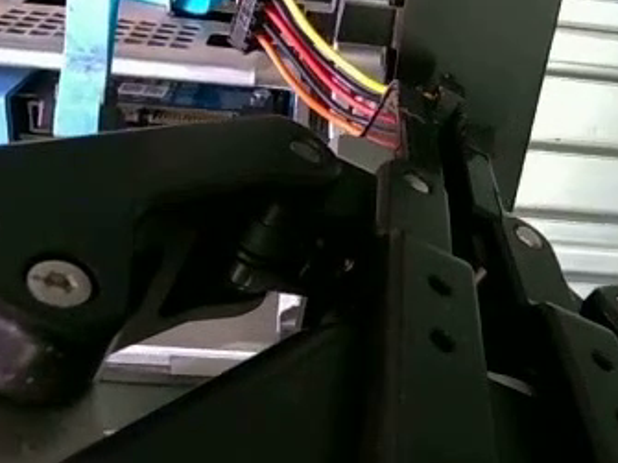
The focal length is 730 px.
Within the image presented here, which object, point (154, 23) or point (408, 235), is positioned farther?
point (154, 23)

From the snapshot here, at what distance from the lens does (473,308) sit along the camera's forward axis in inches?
3.62

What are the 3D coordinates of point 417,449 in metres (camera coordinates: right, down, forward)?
(0.010, 0.020, 0.068)

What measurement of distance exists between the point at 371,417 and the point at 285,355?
0.044ft

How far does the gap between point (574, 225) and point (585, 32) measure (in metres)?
0.109

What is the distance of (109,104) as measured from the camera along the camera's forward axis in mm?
144

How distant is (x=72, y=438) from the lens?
7.2 centimetres

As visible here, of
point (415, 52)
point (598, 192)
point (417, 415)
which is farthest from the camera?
point (598, 192)

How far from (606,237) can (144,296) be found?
34.9 cm

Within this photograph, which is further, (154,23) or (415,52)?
(154,23)

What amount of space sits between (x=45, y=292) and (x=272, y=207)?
0.043 metres

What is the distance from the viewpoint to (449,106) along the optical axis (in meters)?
0.156

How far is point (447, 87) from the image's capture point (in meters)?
0.163

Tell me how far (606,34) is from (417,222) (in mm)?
275

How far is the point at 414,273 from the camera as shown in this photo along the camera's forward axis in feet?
0.304

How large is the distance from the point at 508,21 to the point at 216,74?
7.9 cm

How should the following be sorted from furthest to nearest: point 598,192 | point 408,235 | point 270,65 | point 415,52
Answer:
point 598,192
point 270,65
point 415,52
point 408,235

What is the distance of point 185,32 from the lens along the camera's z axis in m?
0.224

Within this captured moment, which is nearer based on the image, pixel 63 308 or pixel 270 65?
pixel 63 308

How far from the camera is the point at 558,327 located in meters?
0.097

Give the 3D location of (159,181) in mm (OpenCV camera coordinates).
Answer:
(-19, -6, 94)

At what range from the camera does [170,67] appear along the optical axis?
19.6cm

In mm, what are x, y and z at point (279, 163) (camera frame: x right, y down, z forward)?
(-4, -10, 110)
